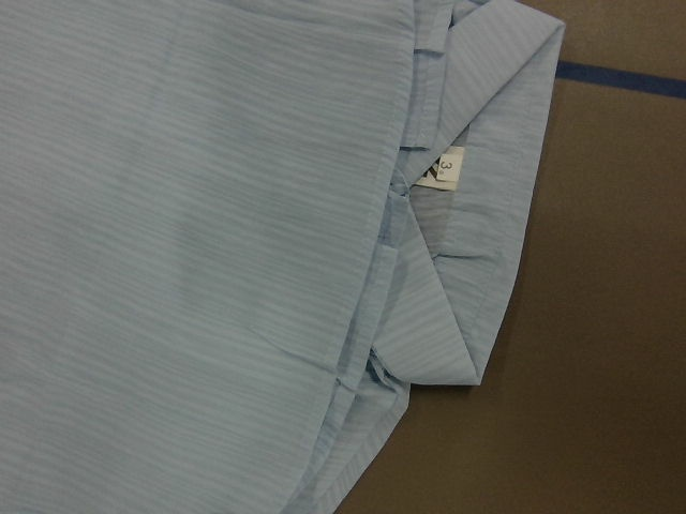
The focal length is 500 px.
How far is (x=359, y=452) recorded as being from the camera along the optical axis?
269 millimetres

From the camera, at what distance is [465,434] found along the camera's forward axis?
0.265 meters

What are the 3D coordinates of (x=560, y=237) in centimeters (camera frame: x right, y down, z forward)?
(11.6, -1.0, 26.7)

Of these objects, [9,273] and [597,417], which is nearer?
[597,417]

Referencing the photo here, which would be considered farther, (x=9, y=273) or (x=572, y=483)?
(x=9, y=273)

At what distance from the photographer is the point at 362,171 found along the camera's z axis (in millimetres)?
278

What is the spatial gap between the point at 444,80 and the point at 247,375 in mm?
197

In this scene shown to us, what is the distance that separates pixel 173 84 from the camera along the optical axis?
0.965 ft

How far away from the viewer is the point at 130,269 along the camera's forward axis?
288 millimetres

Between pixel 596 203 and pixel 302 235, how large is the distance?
160 mm

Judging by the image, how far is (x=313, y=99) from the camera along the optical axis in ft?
0.934

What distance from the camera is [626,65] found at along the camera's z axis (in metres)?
0.269

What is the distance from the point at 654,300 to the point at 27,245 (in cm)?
35.4

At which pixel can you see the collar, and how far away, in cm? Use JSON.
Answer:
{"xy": [482, 246], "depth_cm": 26.9}

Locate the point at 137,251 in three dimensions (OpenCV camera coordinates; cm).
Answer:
(-12.0, -0.3, 28.8)

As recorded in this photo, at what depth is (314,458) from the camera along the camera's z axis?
26.8 cm

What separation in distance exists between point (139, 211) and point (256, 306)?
0.294 feet
